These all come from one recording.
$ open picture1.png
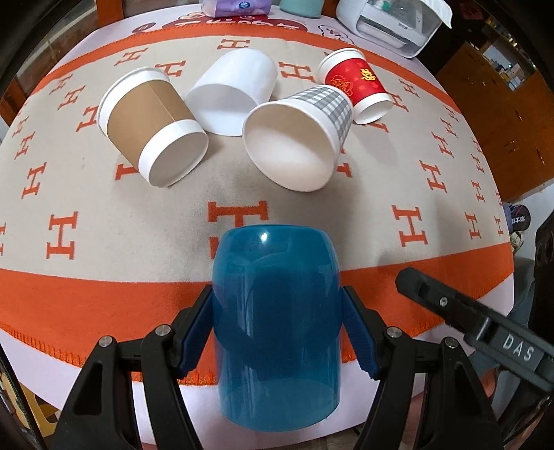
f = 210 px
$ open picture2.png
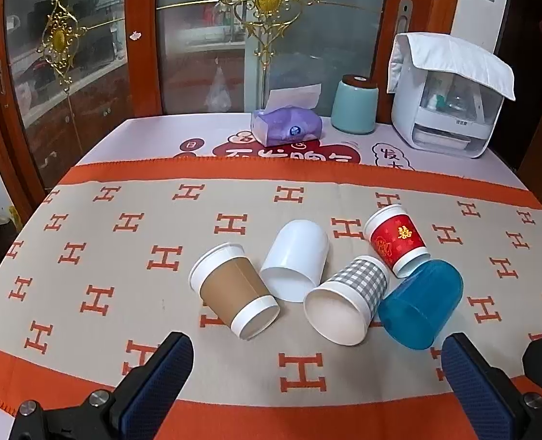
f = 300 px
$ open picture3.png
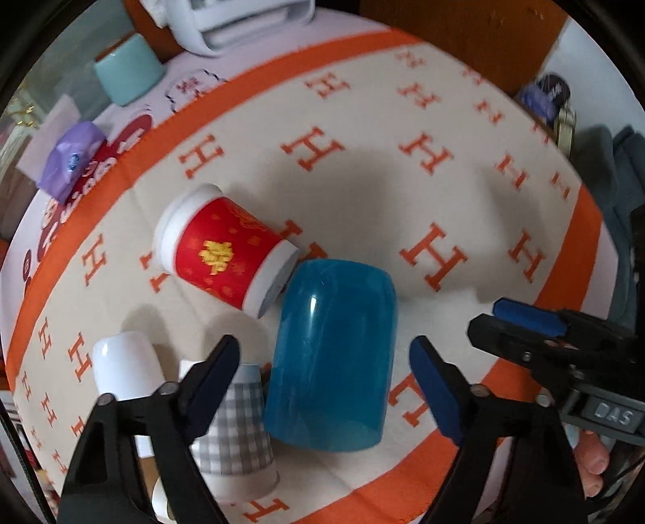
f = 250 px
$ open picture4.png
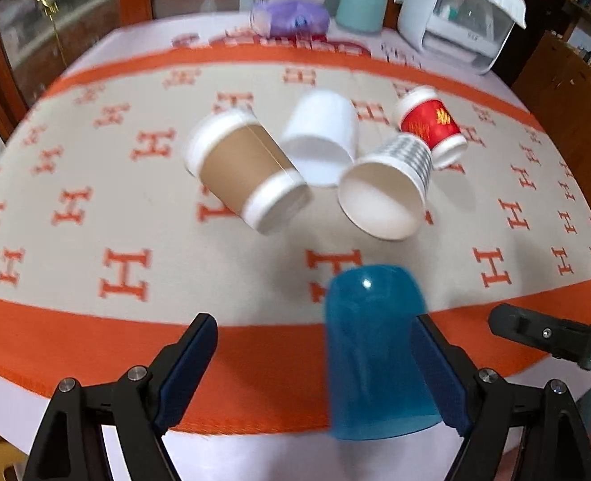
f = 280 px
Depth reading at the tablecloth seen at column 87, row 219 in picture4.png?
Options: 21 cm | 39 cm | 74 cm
21 cm
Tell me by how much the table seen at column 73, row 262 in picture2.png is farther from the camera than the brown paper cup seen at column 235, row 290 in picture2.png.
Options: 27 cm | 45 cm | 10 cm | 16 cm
10 cm
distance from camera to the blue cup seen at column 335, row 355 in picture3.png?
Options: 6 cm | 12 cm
12 cm
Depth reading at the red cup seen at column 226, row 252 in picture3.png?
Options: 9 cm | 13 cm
13 cm
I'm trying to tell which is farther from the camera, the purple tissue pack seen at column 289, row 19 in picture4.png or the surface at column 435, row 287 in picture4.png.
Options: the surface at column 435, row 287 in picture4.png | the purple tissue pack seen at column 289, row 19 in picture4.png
the purple tissue pack seen at column 289, row 19 in picture4.png
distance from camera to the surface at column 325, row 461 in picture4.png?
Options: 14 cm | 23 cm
14 cm
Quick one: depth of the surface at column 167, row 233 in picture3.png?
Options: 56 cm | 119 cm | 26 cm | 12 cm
12 cm
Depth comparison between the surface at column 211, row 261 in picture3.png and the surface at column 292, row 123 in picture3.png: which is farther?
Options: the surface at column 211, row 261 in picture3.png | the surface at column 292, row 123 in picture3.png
the surface at column 292, row 123 in picture3.png
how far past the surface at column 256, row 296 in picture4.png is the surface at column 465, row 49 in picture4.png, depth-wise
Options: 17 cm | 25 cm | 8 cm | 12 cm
25 cm
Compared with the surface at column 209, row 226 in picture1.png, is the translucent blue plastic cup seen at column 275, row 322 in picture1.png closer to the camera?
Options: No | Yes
Yes
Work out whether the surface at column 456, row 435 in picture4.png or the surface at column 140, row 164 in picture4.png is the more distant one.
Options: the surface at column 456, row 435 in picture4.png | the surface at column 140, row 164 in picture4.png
the surface at column 140, row 164 in picture4.png
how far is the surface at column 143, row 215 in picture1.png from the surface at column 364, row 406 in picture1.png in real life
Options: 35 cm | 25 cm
25 cm
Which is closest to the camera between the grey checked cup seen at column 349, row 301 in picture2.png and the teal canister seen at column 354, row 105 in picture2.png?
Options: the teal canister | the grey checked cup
the grey checked cup
